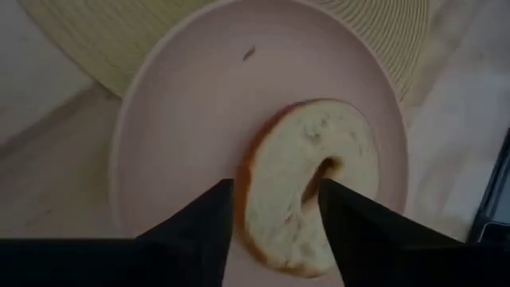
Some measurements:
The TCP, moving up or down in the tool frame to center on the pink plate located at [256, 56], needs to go five centimetres up.
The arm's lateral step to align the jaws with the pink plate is one centimetre left.
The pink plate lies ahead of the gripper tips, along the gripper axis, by seven centimetres.
